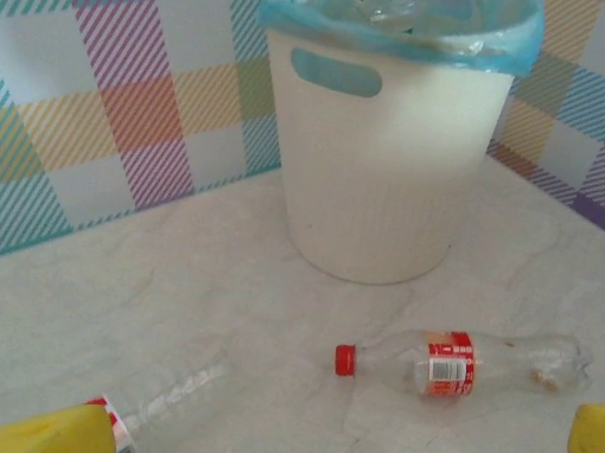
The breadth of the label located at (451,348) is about 1.6 inches.
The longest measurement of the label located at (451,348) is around 2.3 inches.
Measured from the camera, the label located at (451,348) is 17.0 inches away.
